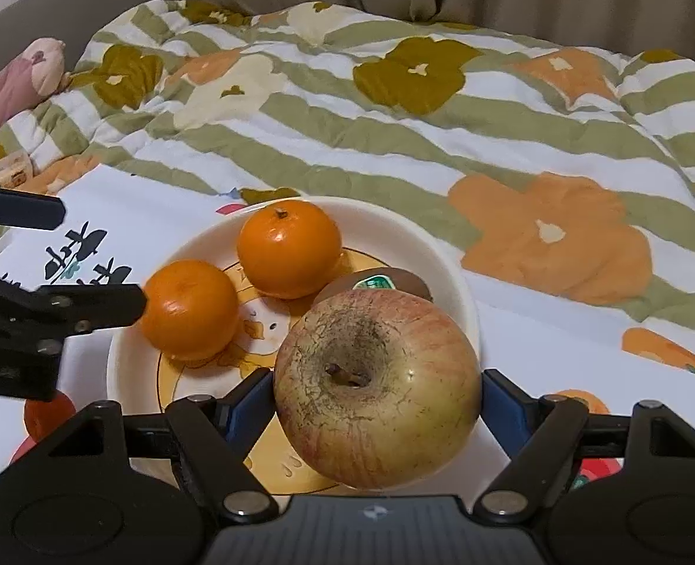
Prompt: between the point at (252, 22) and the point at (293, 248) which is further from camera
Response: point at (252, 22)

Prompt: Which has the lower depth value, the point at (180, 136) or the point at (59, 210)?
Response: point at (59, 210)

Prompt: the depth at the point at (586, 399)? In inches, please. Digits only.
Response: 7.9

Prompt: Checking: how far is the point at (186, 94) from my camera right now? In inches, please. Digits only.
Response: 35.7

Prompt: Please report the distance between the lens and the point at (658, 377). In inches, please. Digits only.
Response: 7.9

